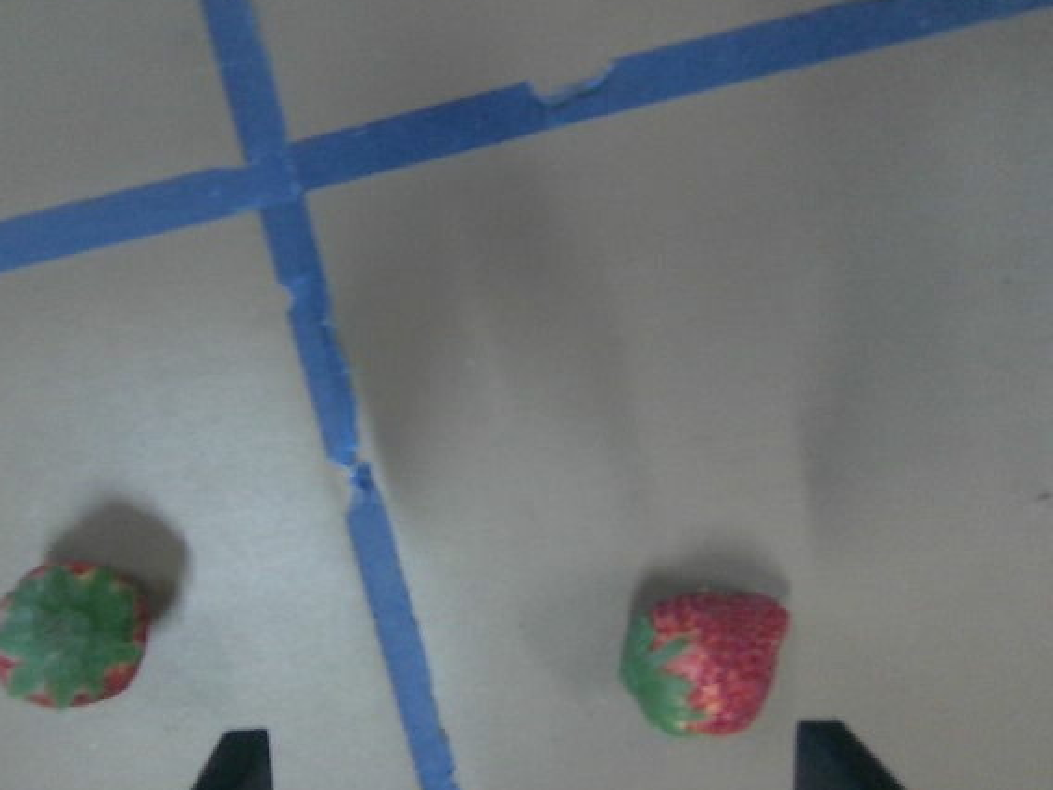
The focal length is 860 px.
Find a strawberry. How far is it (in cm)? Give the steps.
Location: (701, 655)
Opposite edges: (626, 642), (772, 678)
Apparent size = √((772 - 626)² + (678 - 642)²) = 150 px
True size ≈ 3.1 cm
Depth = focal length · true size / apparent size = 860 · 3.1 / 150 = 17.8 cm
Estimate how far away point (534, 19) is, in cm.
16.6
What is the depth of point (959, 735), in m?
0.214
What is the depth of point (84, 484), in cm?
19.2
